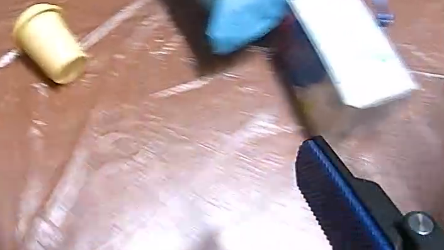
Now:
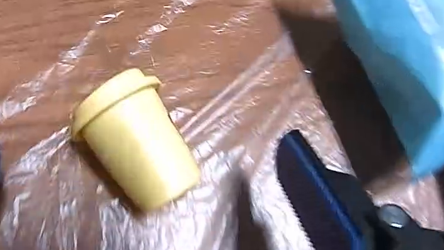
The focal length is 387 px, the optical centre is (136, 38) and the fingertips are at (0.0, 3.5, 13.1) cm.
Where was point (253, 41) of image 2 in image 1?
out of view
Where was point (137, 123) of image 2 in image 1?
[44, 29]
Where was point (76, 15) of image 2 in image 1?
out of view
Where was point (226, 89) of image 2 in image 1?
[109, 21]
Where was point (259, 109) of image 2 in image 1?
[130, 29]
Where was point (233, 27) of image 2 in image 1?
out of view
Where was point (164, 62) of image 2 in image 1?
[71, 11]
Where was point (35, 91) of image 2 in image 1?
out of view
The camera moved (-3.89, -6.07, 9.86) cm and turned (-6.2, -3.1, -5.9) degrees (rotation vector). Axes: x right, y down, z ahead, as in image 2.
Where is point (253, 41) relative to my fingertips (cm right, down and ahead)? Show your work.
Match in image 1: out of view, so can't triangulate
Depth by eye ≈ 17.0 cm
Right of the camera ≈ 5.3 cm
Down from the camera ≈ 0.1 cm
Offset = (right, down, depth) - fingertips = (5.3, 0.1, 17.0) - (0.0, 3.5, 13.1) = (5.3, -3.4, 3.9) cm
Between the fingers? no
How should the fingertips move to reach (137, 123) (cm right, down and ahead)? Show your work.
Match in image 1: (44, 29)
Lens distortion: small
Without the rotation = (44, 29) rotated by (6.2, 3.1, 5.9) degrees = (69, -21)
Parallax in y = -21 - 123 = -144 px
Pixels from centre = -21 - 38 = -59 px
Depth = (focal length × move down - pixels from centre × move ahead) / parallax = (387 × (-6.07) - (-59) × 9.86) / (-144) = (-2349.09 - (-581.74)) / (-144) = -1767.35 / (-144) = 12.3 cm
Right of the camera = (x - centre x) × depth / focal length = (137 - 136) × 12.3 / 387 = 0.0 cm
Down from the camera = (y - centre y) × depth / focal length = (123 - 38) × 12.3 / 387 = 2.7 cm
Offset = (right, down, depth) - fingertips = (0.0, 2.7, 12.3) - (0.0, 3.5, 13.1) = (0.0, -0.8, -0.8) cm
Between the fingers? yes
